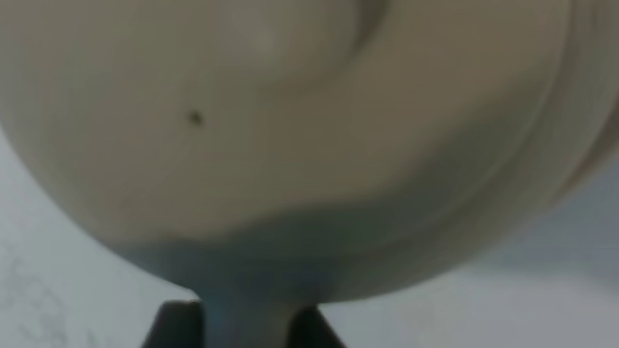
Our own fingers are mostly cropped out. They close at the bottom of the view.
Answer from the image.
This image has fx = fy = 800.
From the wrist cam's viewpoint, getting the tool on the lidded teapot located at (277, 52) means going up.
